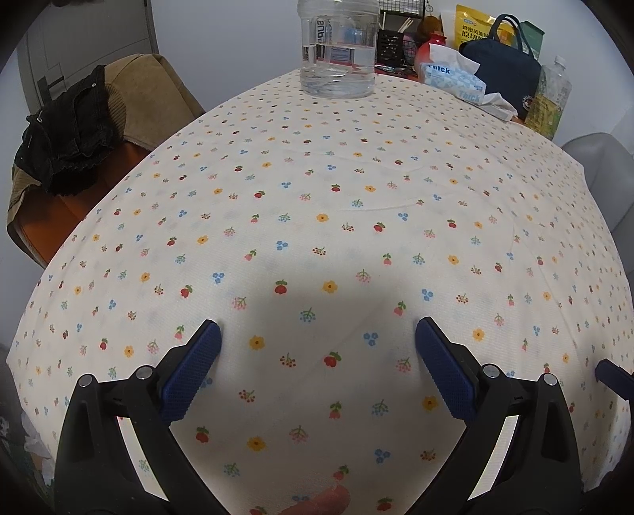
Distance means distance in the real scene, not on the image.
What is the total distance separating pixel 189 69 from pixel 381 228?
1521mm

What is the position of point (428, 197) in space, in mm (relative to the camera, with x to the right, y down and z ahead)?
(86, -44, 172)

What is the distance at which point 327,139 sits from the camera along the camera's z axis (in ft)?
0.730

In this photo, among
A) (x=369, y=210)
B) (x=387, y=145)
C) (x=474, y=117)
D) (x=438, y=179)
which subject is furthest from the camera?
(x=474, y=117)

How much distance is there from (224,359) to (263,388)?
0.024 metres

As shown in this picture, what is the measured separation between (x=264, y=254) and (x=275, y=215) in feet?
0.106

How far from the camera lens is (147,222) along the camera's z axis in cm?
16.1

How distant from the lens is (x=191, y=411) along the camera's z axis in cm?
8.7

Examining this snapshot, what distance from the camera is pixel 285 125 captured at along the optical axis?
9.67 inches

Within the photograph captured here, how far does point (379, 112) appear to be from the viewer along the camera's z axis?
0.895 feet

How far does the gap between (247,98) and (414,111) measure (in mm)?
253

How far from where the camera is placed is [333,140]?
0.220 meters

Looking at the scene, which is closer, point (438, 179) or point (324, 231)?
point (324, 231)

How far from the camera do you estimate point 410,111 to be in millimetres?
281

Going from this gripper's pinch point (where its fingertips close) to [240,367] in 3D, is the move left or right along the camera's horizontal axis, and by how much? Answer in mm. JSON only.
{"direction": "left", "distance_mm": 36}

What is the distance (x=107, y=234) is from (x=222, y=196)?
4.58 inches

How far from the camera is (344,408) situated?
0.092 metres

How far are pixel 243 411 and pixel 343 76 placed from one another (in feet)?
1.255

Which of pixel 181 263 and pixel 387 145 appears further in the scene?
pixel 387 145

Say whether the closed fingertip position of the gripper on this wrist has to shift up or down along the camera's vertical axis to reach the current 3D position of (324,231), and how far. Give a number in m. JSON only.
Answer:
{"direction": "up", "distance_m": 0.049}

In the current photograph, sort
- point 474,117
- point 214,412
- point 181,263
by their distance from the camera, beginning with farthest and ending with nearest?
point 474,117
point 181,263
point 214,412

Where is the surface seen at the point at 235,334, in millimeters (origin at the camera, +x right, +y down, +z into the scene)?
(-41, 40, 113)

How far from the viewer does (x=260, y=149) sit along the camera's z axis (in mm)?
213

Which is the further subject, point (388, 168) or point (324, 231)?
point (388, 168)

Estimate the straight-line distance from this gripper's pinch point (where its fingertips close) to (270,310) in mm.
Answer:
26

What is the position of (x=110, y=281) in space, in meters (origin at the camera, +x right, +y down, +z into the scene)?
(-0.149, 0.020, 0.129)

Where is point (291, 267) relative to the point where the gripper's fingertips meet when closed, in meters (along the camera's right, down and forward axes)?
(-0.014, -0.027, 0.005)
